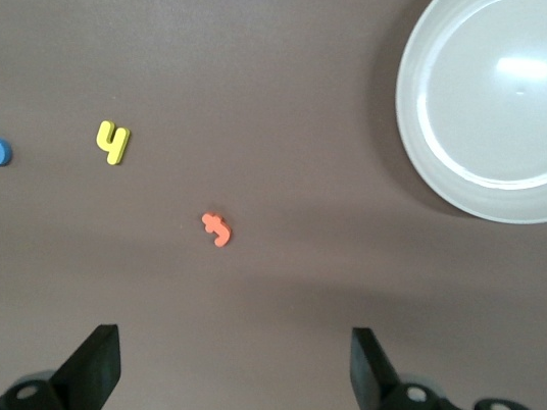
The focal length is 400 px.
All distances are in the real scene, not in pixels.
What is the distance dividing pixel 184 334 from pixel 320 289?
0.139 metres

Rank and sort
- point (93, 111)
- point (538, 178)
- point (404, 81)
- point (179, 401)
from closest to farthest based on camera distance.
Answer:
point (404, 81) < point (538, 178) < point (93, 111) < point (179, 401)

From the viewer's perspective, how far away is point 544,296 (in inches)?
13.44

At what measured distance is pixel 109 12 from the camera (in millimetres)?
317

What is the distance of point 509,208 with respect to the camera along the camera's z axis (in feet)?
1.022

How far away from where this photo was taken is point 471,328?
0.354 meters

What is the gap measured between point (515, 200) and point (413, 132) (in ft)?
0.323

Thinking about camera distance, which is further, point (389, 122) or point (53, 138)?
point (53, 138)

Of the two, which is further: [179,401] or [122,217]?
[179,401]

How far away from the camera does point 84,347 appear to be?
0.425 feet

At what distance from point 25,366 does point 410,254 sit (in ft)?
1.315

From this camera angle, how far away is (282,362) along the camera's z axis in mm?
379

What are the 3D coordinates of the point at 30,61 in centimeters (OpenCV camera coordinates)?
(-21.1, -12.4, 33.1)

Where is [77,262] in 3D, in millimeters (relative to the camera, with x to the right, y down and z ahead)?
(-187, 55, 372)

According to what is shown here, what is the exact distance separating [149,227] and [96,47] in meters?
0.162

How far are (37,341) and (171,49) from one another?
1.046ft

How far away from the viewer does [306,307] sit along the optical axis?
1.191 feet

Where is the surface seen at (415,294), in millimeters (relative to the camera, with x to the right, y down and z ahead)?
(125, 78, 351)

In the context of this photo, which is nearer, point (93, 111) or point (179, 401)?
point (93, 111)

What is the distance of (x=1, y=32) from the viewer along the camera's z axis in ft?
1.073

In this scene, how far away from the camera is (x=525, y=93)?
0.300 metres

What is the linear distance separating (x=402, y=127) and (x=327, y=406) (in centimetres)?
27.2

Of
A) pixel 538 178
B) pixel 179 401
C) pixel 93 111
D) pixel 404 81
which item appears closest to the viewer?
pixel 404 81
